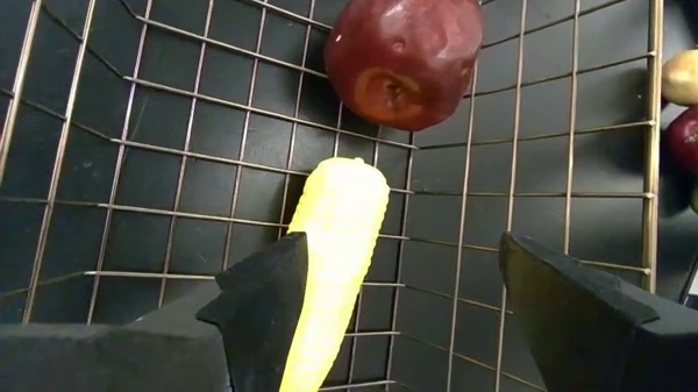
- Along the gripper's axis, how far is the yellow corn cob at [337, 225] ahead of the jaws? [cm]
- 4.5 cm
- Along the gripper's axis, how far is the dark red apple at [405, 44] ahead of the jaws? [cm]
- 6.9 cm
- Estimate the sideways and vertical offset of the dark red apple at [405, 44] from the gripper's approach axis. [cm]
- Right 0.2 cm, then up 5.7 cm
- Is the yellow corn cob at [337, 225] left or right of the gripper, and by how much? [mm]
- Left 26 mm
